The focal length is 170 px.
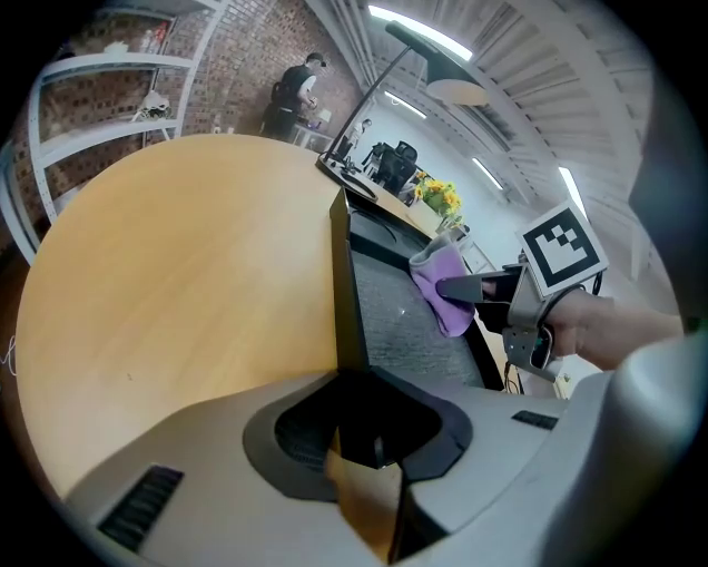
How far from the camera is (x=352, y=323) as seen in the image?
119mm

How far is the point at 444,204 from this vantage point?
17.96 inches

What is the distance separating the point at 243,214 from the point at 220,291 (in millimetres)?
106

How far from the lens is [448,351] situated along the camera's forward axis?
16.6cm

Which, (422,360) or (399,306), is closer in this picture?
(422,360)

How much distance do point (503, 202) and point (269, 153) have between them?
19.564 feet

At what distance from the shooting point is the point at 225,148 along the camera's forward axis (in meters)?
0.25

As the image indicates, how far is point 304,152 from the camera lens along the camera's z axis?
0.48 m

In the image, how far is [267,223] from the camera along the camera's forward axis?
174 millimetres

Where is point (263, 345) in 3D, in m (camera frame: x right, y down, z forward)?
(-0.059, 0.041, 0.099)

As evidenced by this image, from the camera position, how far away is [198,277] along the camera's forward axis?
9.9 centimetres

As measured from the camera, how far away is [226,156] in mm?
229

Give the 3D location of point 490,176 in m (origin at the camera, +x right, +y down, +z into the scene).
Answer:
(3.711, -2.908, 3.359)

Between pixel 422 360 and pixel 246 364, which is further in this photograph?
pixel 422 360

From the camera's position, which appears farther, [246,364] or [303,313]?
[303,313]

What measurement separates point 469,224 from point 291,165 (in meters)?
5.57

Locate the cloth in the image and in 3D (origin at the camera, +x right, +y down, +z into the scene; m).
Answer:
(452, 319), at (0.128, 0.047, 0.199)
